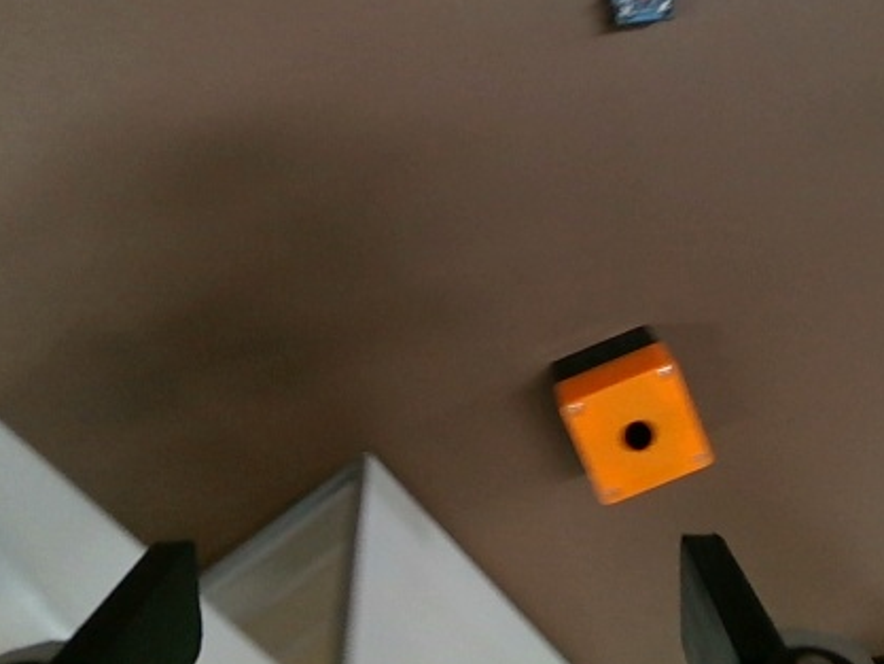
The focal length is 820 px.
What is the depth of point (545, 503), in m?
0.59
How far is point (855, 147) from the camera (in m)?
0.53
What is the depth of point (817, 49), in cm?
50.7
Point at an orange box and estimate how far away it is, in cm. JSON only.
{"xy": [624, 399], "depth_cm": 50.3}
